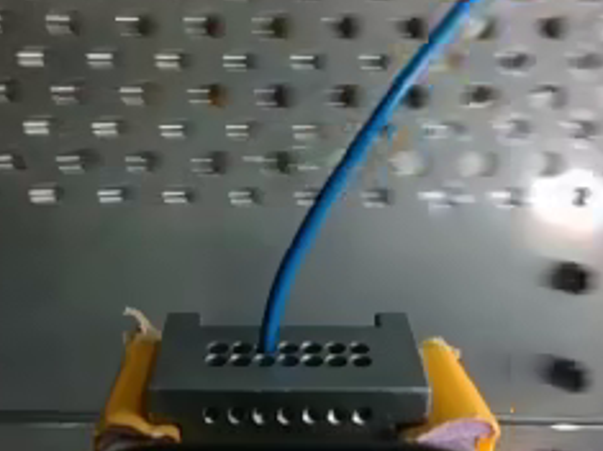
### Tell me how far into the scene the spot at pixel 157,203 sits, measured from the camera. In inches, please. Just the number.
9.1

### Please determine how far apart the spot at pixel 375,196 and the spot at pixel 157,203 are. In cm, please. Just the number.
6.6

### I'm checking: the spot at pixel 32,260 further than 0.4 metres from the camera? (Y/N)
N

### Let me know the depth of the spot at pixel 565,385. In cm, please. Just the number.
24.2

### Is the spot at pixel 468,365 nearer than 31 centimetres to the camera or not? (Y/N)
Y

